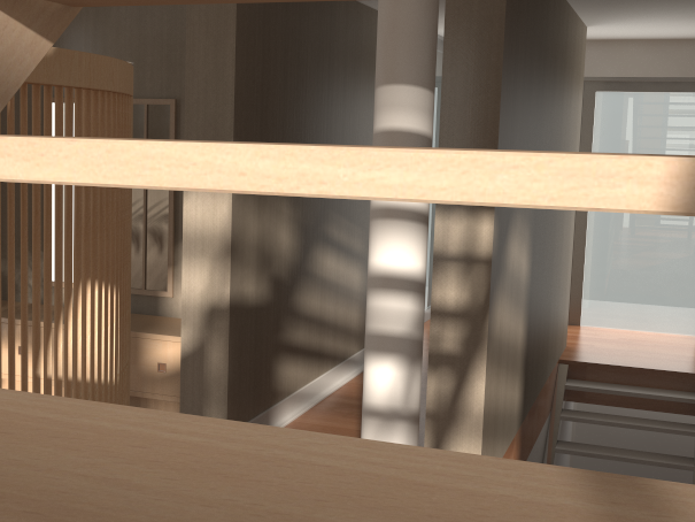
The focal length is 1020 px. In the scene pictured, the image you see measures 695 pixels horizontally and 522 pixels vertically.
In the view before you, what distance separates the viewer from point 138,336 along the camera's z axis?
215 inches

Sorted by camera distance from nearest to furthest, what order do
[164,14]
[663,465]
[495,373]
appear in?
[495,373] → [164,14] → [663,465]

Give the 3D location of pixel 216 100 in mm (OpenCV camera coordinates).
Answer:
(-601, -735, 4642)

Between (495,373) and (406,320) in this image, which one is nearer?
(406,320)

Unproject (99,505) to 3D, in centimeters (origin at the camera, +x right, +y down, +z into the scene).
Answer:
(-12, 12, 47)

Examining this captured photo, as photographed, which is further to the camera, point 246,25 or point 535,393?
point 535,393

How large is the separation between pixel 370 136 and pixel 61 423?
6.22m

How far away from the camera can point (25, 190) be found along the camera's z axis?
133 cm

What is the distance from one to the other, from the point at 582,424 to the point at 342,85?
4.68 metres

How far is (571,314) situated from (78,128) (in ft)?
25.8

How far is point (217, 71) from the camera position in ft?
15.2

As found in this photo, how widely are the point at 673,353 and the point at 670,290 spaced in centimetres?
95

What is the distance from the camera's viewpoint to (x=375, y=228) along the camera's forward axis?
346 centimetres

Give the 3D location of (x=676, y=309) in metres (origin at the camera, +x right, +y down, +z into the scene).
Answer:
(2.71, 0.40, 8.67)

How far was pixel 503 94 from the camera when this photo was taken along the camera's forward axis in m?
4.33

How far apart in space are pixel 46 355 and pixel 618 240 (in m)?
7.83

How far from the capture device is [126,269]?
1.68 meters

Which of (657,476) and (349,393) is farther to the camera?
(657,476)

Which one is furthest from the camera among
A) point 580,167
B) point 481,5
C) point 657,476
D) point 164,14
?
point 657,476

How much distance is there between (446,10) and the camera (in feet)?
14.1

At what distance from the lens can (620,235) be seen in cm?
874

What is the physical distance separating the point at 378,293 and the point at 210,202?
4.89 ft

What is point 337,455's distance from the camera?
1.86 ft
